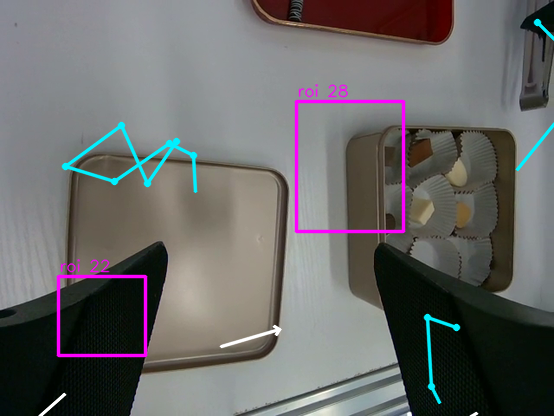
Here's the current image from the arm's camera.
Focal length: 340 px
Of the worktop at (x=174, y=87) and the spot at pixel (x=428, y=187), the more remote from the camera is the spot at pixel (x=428, y=187).
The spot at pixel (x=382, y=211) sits 32 cm from the camera.
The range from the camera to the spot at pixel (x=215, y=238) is 32 cm.
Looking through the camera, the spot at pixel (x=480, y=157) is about 40 cm away.
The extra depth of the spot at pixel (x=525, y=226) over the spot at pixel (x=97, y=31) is 20 cm.
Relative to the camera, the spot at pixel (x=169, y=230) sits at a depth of 30 cm.
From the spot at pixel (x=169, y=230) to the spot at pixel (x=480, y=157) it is 36 cm.
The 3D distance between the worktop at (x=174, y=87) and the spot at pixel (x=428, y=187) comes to 28 cm.
